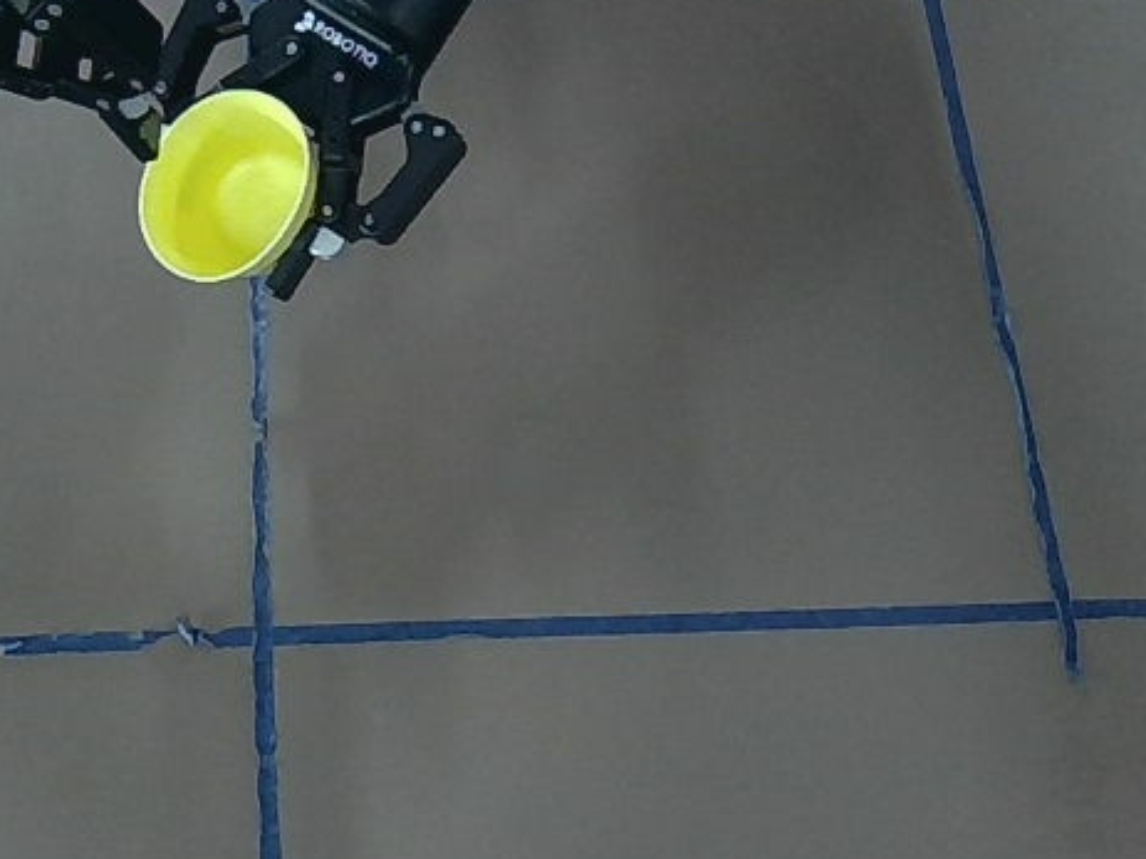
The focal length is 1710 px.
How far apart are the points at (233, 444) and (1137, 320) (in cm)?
49.3
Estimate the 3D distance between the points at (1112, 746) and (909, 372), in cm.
21.5
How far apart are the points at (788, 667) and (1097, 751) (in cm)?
15.2
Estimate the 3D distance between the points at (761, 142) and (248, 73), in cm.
35.2
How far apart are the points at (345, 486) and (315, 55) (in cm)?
23.0
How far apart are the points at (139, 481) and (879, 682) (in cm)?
38.2
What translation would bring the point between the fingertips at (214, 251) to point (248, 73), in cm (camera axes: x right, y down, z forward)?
1.7, -7.6, -1.6
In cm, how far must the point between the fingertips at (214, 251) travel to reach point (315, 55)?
9.7
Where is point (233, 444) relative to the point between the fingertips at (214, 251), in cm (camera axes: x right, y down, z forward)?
-0.1, 8.7, 11.6
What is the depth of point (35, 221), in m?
0.92
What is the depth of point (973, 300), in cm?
93.0
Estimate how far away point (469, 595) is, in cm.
84.9
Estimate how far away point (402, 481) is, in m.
0.87
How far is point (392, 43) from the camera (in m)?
0.74
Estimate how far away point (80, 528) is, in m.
0.85
